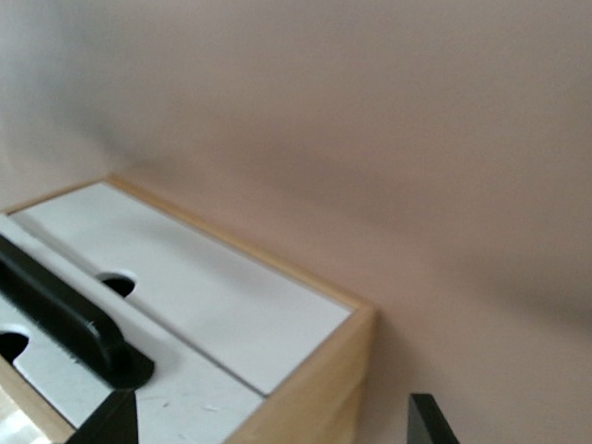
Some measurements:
the spot at (461, 311) minus the spot at (488, 23) depth: 74 millimetres
the spot at (118, 126) minus the handle at (56, 306) depth: 165 millimetres
the spot at (330, 395) minus the spot at (91, 320) depth: 48 millimetres
the spot at (306, 249) minus the spot at (143, 380) depth: 93 millimetres
d(the handle at (56, 306), the spot at (143, 380)): 80 millimetres
